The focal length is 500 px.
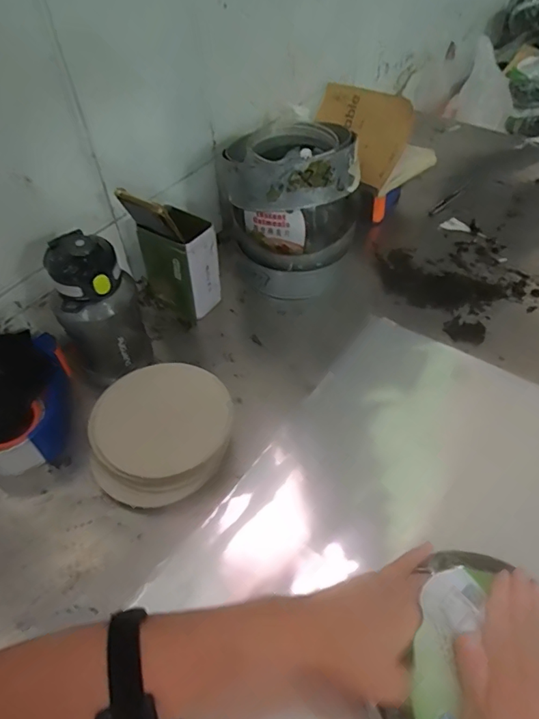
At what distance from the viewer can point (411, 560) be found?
41.1cm

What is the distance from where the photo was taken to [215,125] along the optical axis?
2.592ft

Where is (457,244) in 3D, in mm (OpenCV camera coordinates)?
(302, -185, 812)

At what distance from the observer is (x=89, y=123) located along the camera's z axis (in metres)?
0.583

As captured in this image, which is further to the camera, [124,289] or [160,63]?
[160,63]

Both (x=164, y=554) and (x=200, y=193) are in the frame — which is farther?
(x=200, y=193)

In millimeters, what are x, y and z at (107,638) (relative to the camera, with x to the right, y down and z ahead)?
(-108, 186, 335)

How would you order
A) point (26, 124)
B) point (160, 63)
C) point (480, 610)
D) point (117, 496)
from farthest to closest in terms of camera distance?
point (160, 63)
point (117, 496)
point (26, 124)
point (480, 610)

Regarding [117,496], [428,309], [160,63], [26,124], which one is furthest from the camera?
[428,309]

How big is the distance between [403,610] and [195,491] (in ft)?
0.840

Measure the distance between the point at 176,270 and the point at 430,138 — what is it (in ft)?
2.193

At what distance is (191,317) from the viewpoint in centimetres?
70.5

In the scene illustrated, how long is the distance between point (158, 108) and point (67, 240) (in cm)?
28.9

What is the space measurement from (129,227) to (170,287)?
0.324 ft

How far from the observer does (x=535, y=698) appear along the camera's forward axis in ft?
1.057

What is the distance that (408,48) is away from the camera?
3.586 feet

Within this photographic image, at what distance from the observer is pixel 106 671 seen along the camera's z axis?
326mm

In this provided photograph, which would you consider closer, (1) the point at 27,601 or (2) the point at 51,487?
(1) the point at 27,601

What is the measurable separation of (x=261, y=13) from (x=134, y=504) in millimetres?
711

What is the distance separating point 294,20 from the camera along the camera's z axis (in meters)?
0.797

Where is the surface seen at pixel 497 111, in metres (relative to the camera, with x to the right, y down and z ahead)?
(0.522, -0.567, 1.155)

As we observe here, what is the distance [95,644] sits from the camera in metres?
0.331

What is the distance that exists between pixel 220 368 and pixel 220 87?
1.431 ft
